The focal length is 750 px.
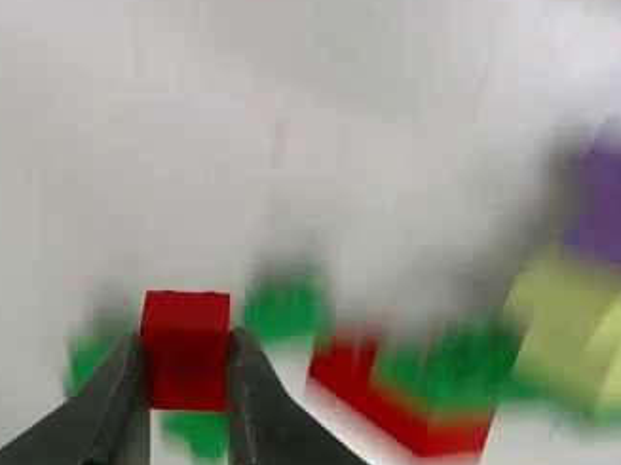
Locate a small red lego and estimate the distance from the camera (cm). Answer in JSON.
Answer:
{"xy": [185, 344], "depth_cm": 13.8}

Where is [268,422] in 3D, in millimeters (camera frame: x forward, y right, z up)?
(95, -5, -24)

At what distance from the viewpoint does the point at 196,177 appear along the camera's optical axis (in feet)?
1.015

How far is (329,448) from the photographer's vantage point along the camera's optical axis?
0.088 metres

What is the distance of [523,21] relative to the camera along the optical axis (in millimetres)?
286

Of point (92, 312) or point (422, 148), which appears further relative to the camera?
point (92, 312)

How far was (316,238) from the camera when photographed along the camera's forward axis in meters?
0.307

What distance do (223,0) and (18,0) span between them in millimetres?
90

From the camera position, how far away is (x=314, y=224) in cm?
30.7

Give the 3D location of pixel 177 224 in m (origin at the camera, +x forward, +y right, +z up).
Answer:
(0.313, -0.056, 0.003)

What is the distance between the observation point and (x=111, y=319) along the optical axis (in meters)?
0.324

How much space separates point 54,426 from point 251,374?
0.032 m

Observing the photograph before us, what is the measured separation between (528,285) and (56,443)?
187mm

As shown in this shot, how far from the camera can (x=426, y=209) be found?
11.82 inches

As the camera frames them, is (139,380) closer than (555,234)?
Yes

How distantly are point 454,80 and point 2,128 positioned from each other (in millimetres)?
190

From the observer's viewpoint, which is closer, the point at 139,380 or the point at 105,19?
the point at 139,380

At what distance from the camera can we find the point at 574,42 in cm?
28.5
